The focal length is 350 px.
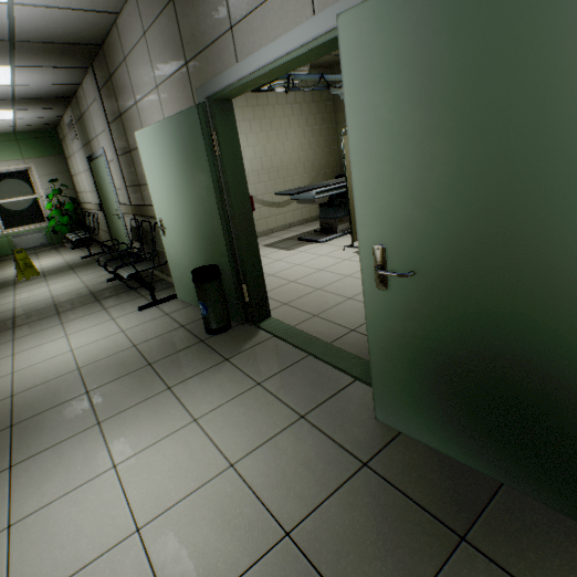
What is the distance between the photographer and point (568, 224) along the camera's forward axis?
1098 mm

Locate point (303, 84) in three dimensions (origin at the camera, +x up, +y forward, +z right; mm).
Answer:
(4465, 7437, 322)

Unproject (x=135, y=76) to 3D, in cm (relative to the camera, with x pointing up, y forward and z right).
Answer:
(246, 393, -178)

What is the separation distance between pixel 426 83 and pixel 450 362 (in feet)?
3.75

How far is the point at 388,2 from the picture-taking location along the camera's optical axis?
1.23 m

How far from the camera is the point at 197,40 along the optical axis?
8.78 feet

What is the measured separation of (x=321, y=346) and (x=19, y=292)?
19.6ft

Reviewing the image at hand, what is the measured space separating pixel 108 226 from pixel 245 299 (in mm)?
6052

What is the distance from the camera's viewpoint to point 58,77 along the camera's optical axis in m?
5.43

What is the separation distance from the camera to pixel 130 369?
10.2 feet

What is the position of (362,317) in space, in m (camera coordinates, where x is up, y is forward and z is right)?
(-0.26, 3.35, 0.69)

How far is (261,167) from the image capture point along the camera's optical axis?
7230 millimetres

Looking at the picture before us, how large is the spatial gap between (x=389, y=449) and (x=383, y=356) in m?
0.49

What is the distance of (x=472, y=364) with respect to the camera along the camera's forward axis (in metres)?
1.52

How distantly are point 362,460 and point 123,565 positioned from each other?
1159mm

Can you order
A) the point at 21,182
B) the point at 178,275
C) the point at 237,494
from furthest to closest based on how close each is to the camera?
the point at 21,182
the point at 178,275
the point at 237,494

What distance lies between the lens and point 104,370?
315 centimetres

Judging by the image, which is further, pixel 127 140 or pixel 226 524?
pixel 127 140

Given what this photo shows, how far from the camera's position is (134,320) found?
4.17 metres

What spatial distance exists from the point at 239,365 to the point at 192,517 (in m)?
1.26

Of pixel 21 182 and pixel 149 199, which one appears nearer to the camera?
pixel 149 199

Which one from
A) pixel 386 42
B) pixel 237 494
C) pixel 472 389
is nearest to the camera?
pixel 386 42
